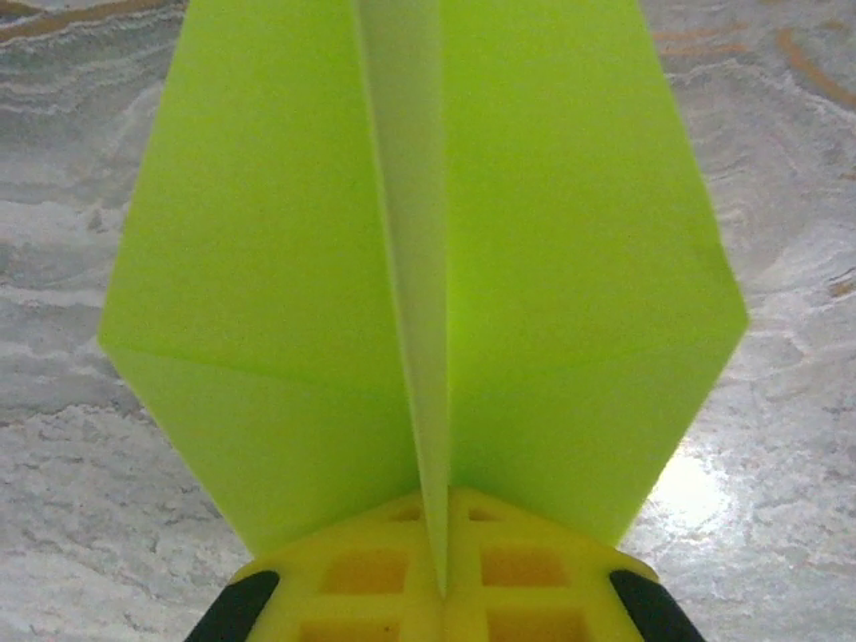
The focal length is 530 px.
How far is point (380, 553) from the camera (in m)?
0.07
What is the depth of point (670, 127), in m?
0.09
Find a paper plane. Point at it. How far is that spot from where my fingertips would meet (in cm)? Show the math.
Where the fingertips would meet: pixel (441, 519), depth ≈ 9.3 cm
Paper plane: pixel (269, 308), depth ≈ 8.0 cm
Ahead = object depth − fingertip depth = 8.0 − 9.3 = -1.3 cm
Right of the fingertips ≈ -2.7 cm
Down from the fingertips ≈ -3.7 cm
Distance = √(ahead² + right² + down²) = √((-1.3)² + (-2.7)² + (-3.7)²) = 4.8 cm
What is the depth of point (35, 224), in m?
0.09
